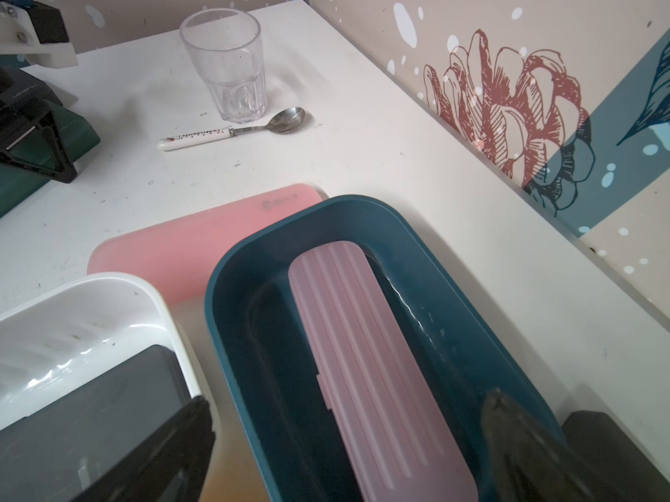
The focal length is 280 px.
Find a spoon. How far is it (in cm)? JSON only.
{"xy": [288, 119], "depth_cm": 35.7}
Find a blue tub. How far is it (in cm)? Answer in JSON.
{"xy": [467, 364], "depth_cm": 22.8}
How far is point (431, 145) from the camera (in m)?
0.380
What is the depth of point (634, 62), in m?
0.272
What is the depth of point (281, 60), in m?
0.438
